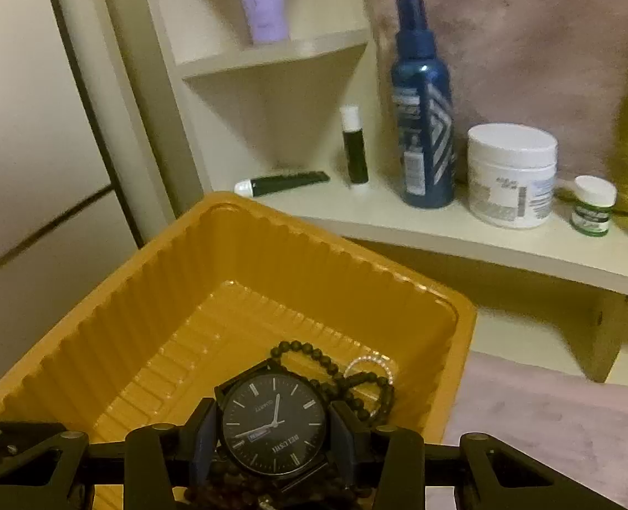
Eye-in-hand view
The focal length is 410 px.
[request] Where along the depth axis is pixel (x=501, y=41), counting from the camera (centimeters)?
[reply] That's 23.8 cm.
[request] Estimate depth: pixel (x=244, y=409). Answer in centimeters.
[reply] Roughly 10.9 cm.
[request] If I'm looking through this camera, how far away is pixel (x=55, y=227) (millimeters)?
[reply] Depth: 437 mm.
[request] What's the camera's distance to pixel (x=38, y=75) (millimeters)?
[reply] Its depth is about 378 mm.
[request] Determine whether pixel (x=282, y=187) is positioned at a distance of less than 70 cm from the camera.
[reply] yes
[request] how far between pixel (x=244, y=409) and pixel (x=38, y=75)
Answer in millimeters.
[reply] Estimated: 479 mm.
